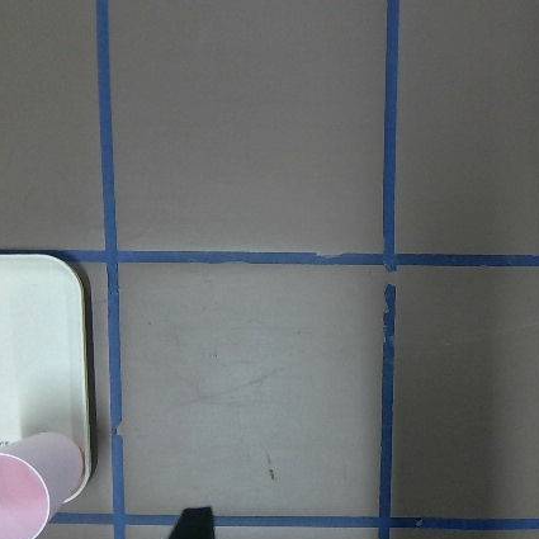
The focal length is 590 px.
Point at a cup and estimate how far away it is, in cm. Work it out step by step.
Location: (8, 491)
Opposite edges: (3, 446), (37, 535)
Apparent size = sqrt((37 - 3)^2 + (535 - 446)^2) = 95 px
True size: about 7.3 cm
Distance = focal length * true size / apparent size = 590 * 7.3 / 95 = 45.3 cm
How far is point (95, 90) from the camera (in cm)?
49.4
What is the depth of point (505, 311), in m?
0.515
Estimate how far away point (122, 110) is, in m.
0.496
